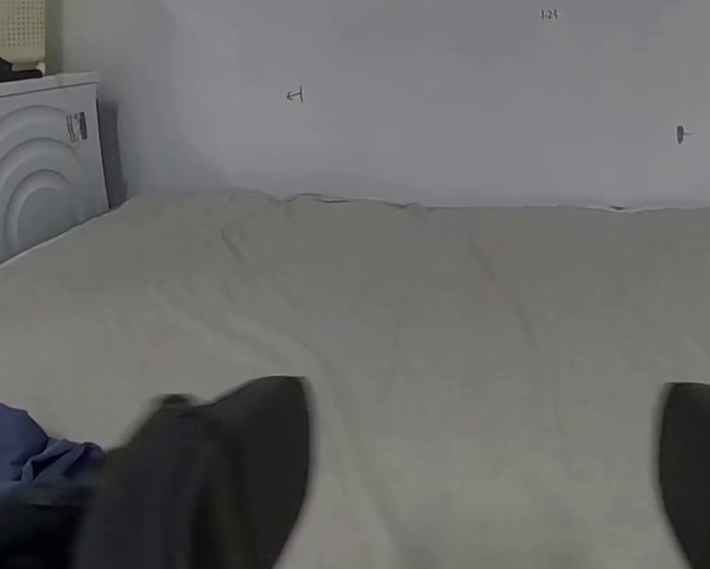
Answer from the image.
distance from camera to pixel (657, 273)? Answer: About 0.717 m.
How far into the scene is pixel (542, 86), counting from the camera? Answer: Close to 1.051 m.
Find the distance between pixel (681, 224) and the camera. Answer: 0.903 m, roughly.
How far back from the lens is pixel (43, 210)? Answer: Close to 1.174 m.
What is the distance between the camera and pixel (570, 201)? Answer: Approximately 1.143 m.
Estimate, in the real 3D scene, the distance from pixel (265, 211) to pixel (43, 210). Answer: That's roughly 0.601 m.
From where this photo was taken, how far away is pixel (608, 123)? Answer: Approximately 1.040 m.
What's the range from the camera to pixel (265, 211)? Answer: Roughly 1.150 m.
